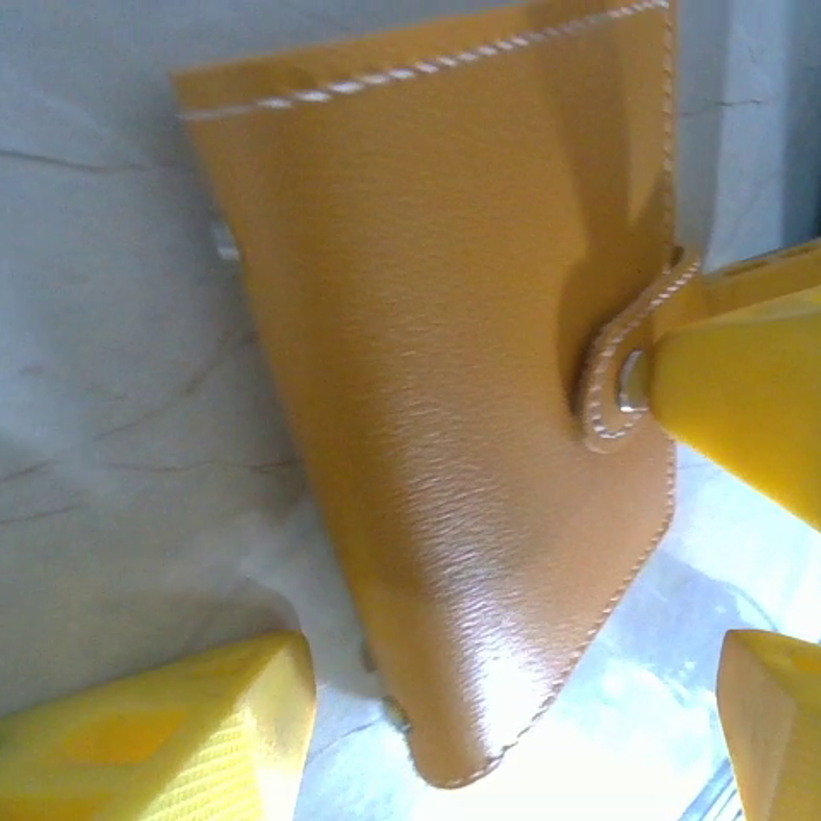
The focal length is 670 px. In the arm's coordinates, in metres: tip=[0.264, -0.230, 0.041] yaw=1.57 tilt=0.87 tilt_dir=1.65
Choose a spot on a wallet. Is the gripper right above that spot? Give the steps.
Wallet: pixel (443, 192)
Going straight down, the gripper lands at: (488, 651)
Gap right in the image ~ -0.006 m
Gap up in the image ~ 0.063 m
Image right, in the arm's axes = (cos(yaw), sin(yaw)) = (cos(1.57), sin(1.57)) = (0.001, 1.000)
Image up, in the arm's axes = (-sin(yaw), cos(yaw)) = (-1.000, 0.001)
Move = gap right * image right + gap up * image up = -0.006 * (0.001, 1.000) + 0.063 * (-1.000, 0.001) = (-0.063, -0.006) m
Target = tip + move = (0.264, -0.230) + (-0.063, -0.006) = (0.201, -0.236) m
Distance to move = sqrt((-0.063)**2 + (-0.006)**2) = 0.063 m
Lined up (within 0.02 m)? 0.063 >= 0.02, so no
